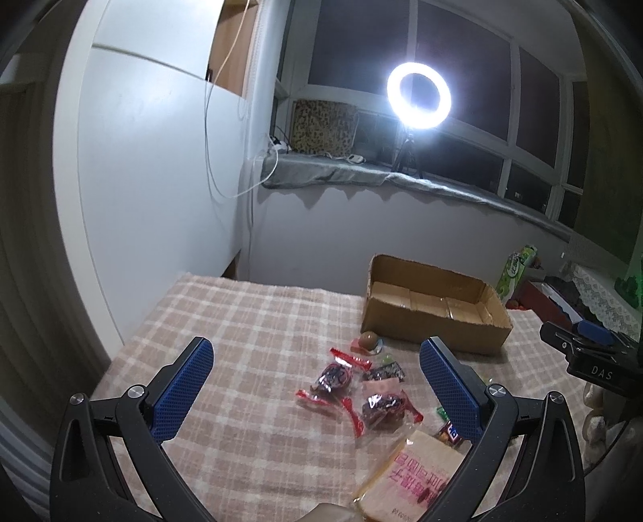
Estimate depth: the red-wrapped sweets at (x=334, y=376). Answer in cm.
around 25.7 centimetres
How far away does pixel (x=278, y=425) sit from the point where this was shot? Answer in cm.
around 21.4 centimetres
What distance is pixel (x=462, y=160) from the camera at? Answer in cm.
around 135.1 centimetres
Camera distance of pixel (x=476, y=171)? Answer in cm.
around 137.4 centimetres
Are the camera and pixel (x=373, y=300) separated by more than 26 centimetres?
yes
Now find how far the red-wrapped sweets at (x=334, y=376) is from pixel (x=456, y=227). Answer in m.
around 0.784 metres
